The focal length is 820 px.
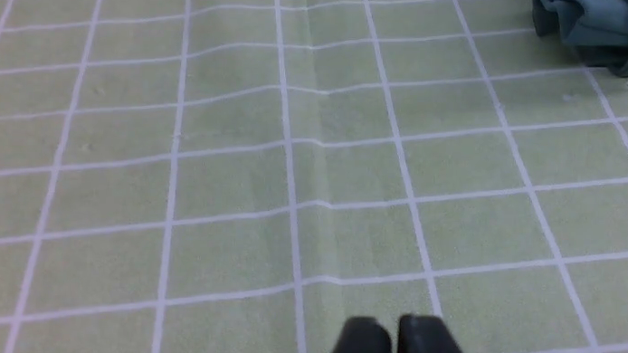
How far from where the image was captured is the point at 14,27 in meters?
0.434

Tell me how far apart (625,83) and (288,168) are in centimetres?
16.2

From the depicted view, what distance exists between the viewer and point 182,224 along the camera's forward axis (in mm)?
317

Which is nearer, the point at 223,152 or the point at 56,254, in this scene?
the point at 56,254

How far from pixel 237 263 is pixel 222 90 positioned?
109 millimetres

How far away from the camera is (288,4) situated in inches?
17.16

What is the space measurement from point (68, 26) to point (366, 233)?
0.710 ft

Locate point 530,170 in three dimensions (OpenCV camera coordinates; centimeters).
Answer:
(8.8, -0.2, 32.7)

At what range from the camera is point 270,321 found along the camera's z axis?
27.9cm

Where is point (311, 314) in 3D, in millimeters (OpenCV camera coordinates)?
(-1, 47, 279)

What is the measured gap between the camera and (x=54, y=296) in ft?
0.966

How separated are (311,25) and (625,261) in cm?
20.5

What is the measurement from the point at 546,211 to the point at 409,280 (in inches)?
2.51

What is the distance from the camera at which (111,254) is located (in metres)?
0.308

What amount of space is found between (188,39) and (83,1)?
74 mm

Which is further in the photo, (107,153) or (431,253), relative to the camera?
(107,153)

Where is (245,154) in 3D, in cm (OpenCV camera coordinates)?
(-2.8, -0.9, 34.5)

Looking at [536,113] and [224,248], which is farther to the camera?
[536,113]

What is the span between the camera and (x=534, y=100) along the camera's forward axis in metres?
0.363

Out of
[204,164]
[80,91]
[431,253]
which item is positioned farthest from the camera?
[80,91]

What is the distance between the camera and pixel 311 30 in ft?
1.366

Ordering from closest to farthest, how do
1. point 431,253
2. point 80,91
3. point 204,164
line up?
point 431,253, point 204,164, point 80,91

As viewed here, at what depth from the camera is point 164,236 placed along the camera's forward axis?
313 mm
